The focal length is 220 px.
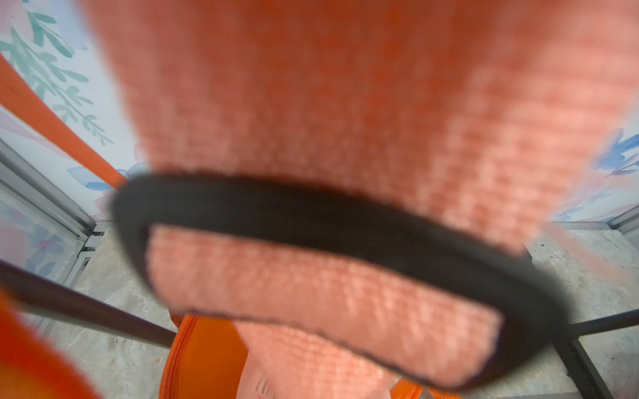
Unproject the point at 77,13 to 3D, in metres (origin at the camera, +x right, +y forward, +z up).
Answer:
(-0.212, 0.199, 0.160)

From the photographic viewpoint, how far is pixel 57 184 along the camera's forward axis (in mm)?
341

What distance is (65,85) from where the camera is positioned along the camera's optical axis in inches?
9.51

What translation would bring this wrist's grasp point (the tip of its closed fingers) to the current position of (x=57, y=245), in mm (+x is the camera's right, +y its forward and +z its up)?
(-434, 280, -16)

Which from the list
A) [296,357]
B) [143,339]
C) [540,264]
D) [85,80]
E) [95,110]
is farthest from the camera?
[540,264]

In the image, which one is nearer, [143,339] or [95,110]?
[143,339]

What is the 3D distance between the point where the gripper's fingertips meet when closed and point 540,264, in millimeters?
586

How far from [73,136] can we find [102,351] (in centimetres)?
26.9

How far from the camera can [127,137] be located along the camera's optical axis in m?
0.29

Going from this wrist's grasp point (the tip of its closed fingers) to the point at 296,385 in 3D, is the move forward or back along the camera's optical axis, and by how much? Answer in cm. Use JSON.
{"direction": "back", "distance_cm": 3.6}

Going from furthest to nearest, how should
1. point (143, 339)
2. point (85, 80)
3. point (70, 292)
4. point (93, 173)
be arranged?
point (93, 173) → point (85, 80) → point (143, 339) → point (70, 292)

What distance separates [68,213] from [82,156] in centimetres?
13.3

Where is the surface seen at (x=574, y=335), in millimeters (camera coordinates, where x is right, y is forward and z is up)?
(405, 347, -193)

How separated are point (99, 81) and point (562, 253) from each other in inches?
32.49

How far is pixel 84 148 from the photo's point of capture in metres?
0.30

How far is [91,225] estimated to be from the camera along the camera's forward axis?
1.332ft

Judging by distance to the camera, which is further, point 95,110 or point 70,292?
point 95,110

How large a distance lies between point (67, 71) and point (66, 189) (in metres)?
0.21

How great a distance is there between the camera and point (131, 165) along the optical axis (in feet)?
1.08

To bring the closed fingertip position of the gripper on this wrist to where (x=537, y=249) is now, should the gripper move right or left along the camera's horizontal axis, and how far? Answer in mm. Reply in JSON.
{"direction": "right", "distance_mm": 471}

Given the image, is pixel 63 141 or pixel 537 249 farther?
pixel 537 249

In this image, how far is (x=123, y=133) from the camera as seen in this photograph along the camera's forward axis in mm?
291

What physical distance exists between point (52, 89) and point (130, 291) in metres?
0.27

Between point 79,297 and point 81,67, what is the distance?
0.750ft

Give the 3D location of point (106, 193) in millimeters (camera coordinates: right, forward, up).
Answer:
(-342, 366, 16)

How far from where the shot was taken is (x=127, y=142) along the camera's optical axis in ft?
0.99

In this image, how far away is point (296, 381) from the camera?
60 millimetres
